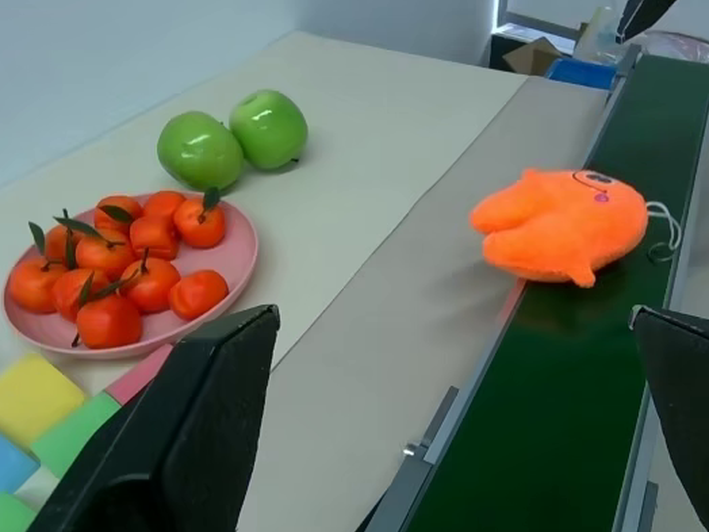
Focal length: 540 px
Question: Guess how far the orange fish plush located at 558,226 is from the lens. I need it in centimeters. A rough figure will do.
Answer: 31 cm

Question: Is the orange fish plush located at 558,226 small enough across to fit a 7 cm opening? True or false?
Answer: False

